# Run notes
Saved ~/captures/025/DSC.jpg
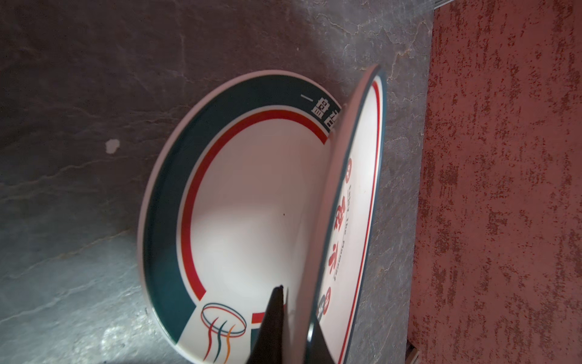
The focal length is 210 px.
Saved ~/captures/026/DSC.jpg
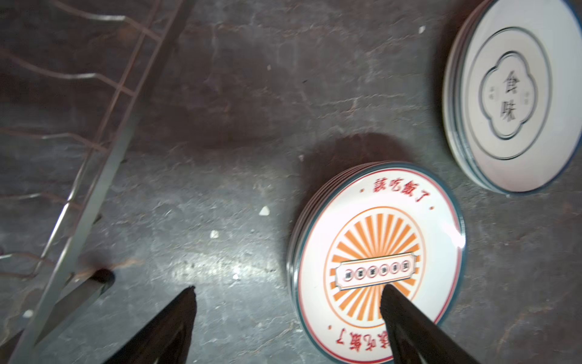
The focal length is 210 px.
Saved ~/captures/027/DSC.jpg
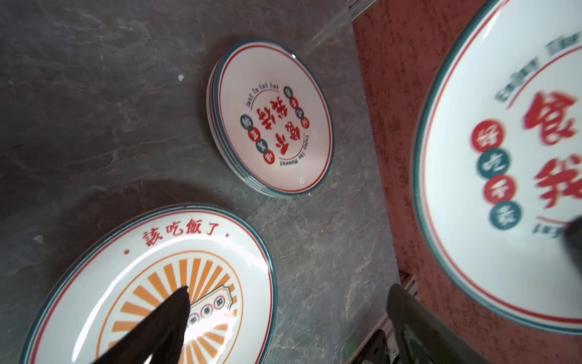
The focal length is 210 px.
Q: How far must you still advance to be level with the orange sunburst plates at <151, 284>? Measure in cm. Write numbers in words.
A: Five centimetres.
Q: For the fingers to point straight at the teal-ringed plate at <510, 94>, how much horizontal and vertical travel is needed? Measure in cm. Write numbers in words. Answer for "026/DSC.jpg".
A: Right by twenty-five centimetres; up by seven centimetres.
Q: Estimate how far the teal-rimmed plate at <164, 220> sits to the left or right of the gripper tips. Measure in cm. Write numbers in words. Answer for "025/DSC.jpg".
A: Left by seven centimetres.
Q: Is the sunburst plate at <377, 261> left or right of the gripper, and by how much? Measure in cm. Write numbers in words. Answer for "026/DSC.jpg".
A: Right by nine centimetres.
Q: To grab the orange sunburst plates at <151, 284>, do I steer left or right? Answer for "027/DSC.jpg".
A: Left.
